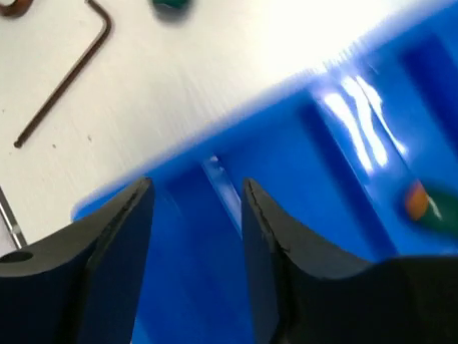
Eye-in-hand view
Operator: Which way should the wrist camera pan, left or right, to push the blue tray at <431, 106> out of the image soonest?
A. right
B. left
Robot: B
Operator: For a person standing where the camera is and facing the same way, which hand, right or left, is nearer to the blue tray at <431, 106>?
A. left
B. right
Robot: B
